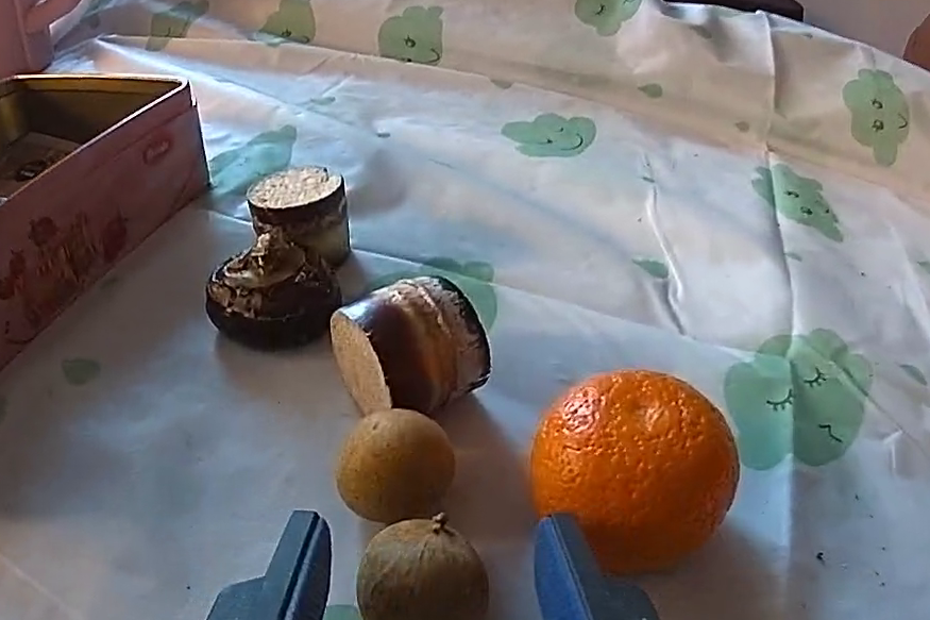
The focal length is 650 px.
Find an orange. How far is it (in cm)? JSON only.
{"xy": [635, 454], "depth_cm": 12.3}
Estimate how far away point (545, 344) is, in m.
0.192
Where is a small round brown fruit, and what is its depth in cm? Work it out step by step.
Pixel: (422, 589)
Edge pixels: (357, 599), (488, 578)
Size in pixels = √((488 − 357)² + (599 − 578)²) = 133 px
True size ≈ 2.5 cm
Distance = focal length × true size ÷ size in pixels = 650 × 2.5 ÷ 133 = 12.2 cm
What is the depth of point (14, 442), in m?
0.159
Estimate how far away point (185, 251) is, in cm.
22.8
